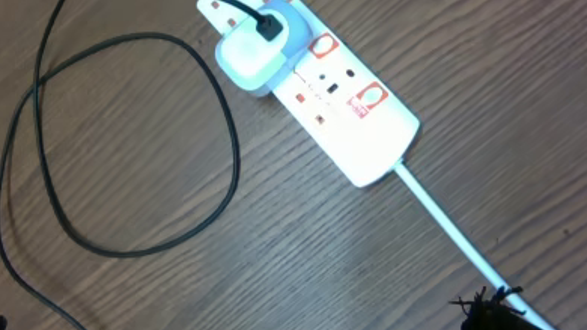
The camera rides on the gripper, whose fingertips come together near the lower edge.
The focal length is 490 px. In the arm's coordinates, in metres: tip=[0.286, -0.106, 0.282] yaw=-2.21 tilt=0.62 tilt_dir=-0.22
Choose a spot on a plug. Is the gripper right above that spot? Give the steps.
Plug: at (259, 48)
Where the gripper would land: (336, 239)
Gap right in the picture: about -0.047 m
Gap up in the picture: about 0.137 m
Picture right, in the arm's axes = (cos(yaw), sin(yaw)) = (cos(-2.21), sin(-2.21)) = (-0.597, -0.803)
Picture up, in the arm's axes = (-sin(yaw), cos(yaw)) = (0.803, -0.597)
Move = gap right * picture right + gap up * picture up = -0.047 * (-0.597, -0.803) + 0.137 * (0.803, -0.597) = (0.138, -0.044) m
Target = tip + move = (0.286, -0.106) + (0.138, -0.044) = (0.424, -0.150) m
Distance to move = sqrt(0.138^2 + (-0.044)^2) = 0.145 m
Lined up (within 0.02 m)? 0.145 >= 0.02, so no
